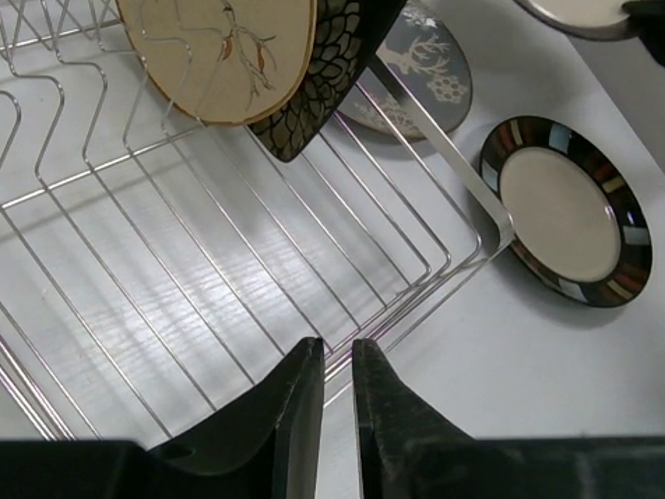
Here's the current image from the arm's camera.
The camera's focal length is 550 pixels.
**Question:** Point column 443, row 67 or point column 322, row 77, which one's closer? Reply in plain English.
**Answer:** Point column 322, row 77 is the nearer one.

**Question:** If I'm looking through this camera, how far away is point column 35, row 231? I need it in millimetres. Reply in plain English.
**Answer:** I'd say 360 mm.

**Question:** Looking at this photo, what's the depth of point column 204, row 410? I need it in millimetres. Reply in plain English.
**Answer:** Somewhere near 347 mm.

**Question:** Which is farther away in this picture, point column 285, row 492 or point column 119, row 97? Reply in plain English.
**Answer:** That's point column 119, row 97.

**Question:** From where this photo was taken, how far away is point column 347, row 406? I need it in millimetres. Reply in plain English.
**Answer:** Its depth is about 389 mm.

